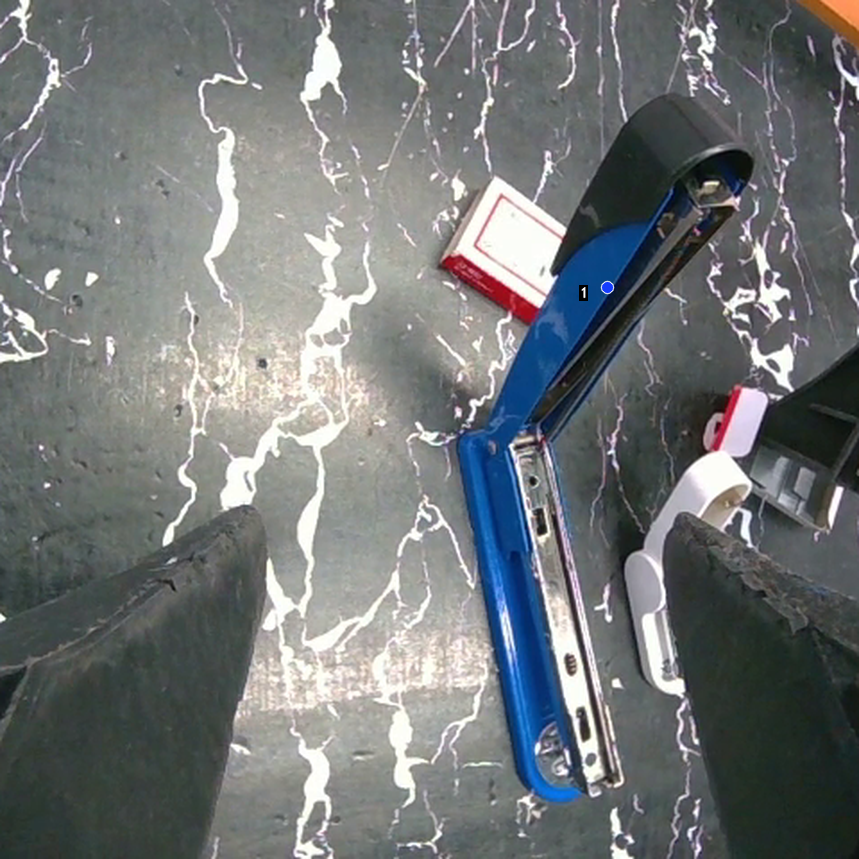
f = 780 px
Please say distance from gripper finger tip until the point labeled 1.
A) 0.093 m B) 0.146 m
A) 0.093 m

